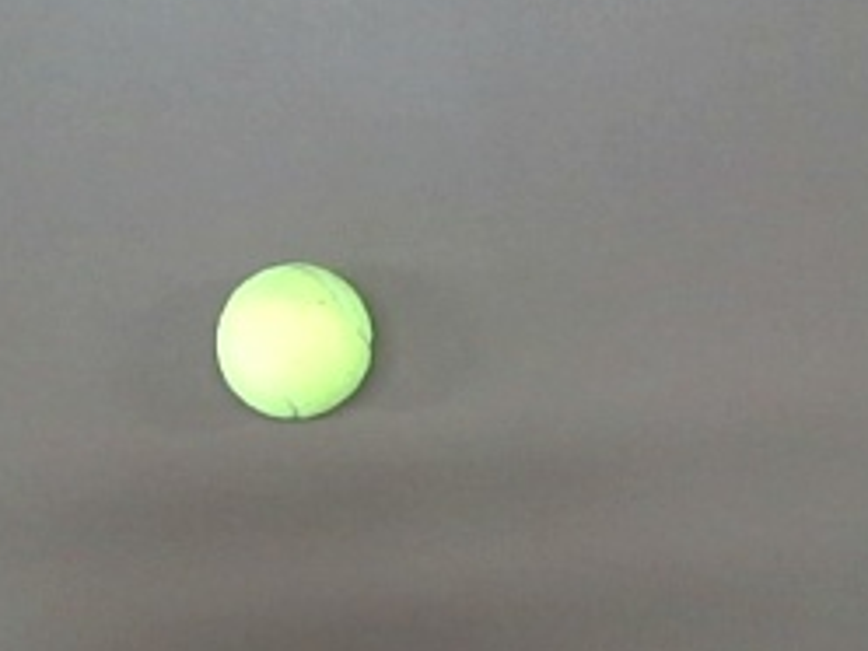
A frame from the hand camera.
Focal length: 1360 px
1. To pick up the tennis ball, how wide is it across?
6.3 centimeters
